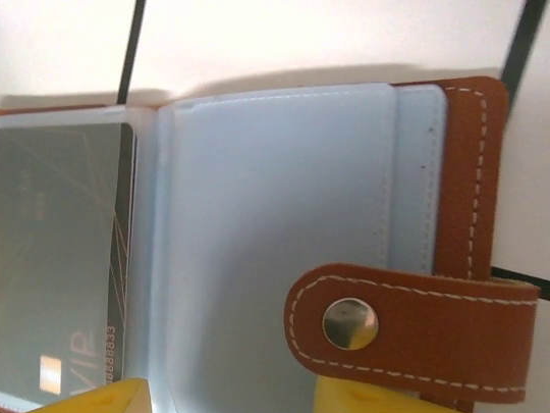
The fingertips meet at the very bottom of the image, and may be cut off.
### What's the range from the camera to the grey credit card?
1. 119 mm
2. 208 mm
1. 119 mm

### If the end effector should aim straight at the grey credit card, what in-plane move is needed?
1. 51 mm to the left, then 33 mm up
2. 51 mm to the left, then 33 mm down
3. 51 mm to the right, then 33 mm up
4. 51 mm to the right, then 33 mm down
1. 51 mm to the left, then 33 mm up

